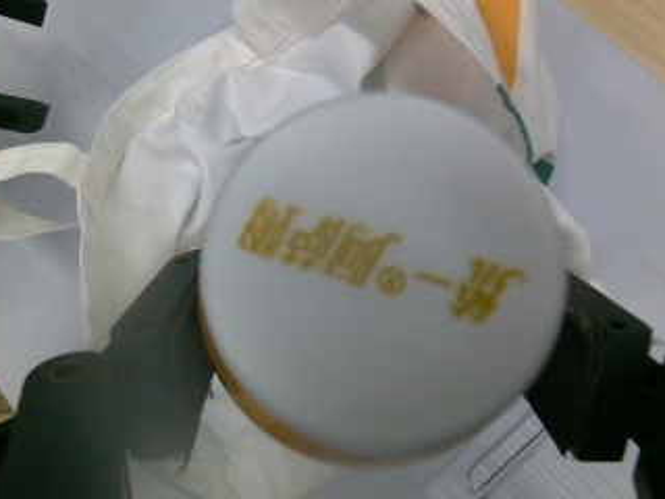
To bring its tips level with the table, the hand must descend 8.2 in.
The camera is 12.6 in above the table.
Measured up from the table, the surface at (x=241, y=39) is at 1.9 in.
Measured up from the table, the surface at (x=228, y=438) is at 5.1 in.
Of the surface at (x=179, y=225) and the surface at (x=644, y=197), the surface at (x=179, y=225) is higher.
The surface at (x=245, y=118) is 2.2 in above the table.
